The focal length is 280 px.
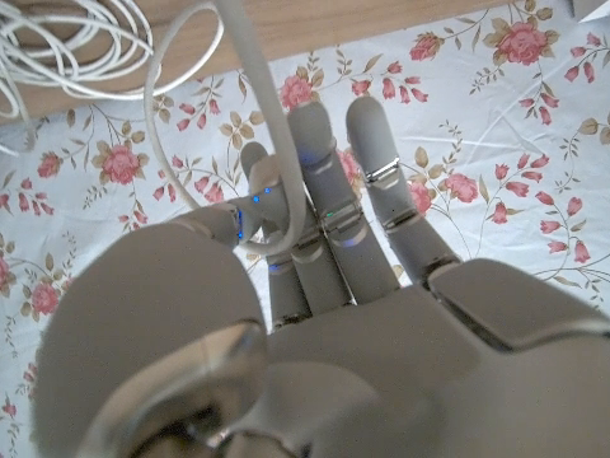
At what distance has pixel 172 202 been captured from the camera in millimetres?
426

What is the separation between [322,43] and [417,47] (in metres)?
0.132

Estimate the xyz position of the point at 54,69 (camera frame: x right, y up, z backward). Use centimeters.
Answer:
(-28.7, 16.7, -31.7)

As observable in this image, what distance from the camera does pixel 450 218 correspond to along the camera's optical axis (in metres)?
0.391

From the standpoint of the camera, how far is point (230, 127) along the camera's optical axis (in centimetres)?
41.7

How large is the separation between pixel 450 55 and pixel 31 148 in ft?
2.122

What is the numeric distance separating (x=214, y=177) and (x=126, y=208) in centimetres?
15.0

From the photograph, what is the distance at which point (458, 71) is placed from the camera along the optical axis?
1.305 feet

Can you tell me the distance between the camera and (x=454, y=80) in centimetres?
39.7

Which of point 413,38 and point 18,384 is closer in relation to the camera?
point 413,38

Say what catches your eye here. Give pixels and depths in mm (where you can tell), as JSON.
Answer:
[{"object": "loose coil", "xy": [17, 45], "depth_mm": 273}, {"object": "cable", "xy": [276, 121]}]

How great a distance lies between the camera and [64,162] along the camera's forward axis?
44.0 cm

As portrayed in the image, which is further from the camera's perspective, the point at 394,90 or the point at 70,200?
the point at 70,200

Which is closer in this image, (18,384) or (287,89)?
(287,89)

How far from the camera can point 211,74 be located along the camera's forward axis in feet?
1.349

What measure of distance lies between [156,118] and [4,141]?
0.260 metres

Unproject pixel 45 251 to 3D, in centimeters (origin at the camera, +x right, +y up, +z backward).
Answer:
(-42.8, -3.4, -45.0)

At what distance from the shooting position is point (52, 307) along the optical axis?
1.475 feet
